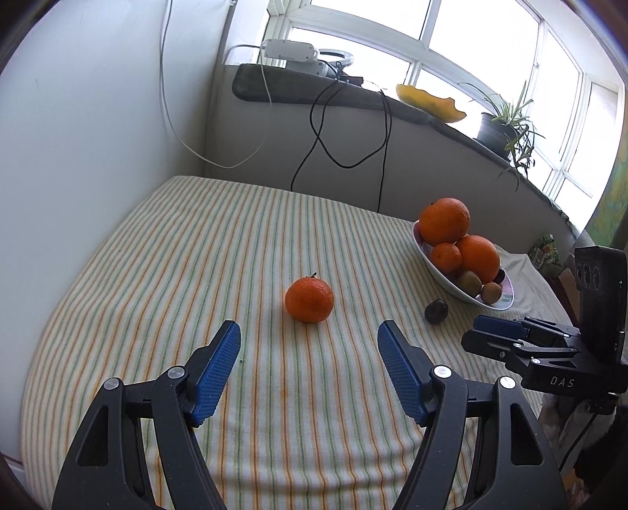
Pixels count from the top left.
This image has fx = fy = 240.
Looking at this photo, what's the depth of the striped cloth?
0.213 metres

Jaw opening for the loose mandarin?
0.037 metres

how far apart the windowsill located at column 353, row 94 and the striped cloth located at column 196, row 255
0.429 metres

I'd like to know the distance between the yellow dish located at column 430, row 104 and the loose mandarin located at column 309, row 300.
0.535 metres

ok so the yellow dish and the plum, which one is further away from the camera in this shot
the yellow dish

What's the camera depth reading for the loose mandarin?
0.174 metres

